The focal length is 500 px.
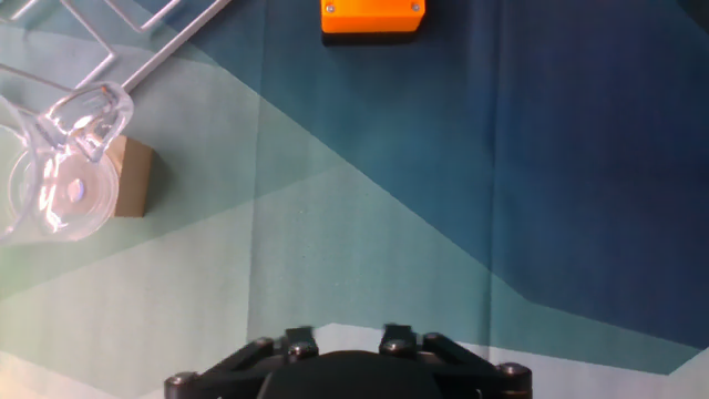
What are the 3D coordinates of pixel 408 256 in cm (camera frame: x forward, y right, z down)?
(43.5, 4.4, 5.4)

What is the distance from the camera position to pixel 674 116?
45.7 centimetres

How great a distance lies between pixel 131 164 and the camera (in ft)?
1.23

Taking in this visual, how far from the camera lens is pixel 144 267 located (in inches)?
16.40

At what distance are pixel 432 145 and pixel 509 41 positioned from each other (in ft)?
0.39

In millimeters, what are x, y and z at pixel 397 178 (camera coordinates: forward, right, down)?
(437, 34, -14)

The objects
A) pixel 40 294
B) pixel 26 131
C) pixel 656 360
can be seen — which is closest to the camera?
pixel 26 131

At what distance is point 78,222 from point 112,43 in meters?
0.16

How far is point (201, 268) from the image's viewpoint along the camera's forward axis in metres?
0.42

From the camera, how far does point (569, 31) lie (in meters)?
0.45

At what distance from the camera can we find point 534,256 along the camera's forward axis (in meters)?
0.44

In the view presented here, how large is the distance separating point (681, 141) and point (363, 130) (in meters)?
0.29

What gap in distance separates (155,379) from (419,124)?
307 millimetres

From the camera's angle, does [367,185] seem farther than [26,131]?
Yes

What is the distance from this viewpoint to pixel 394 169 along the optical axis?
1.435 feet

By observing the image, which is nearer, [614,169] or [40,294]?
[40,294]

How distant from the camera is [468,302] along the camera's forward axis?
0.44 m

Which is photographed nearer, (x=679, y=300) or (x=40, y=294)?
(x=40, y=294)

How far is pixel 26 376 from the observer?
40.5 centimetres

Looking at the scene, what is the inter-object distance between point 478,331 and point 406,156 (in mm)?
164

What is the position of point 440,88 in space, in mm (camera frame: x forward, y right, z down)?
(444, 73, -95)

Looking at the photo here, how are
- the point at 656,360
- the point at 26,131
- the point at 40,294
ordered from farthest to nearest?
the point at 656,360 > the point at 40,294 > the point at 26,131

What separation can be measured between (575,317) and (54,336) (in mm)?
439
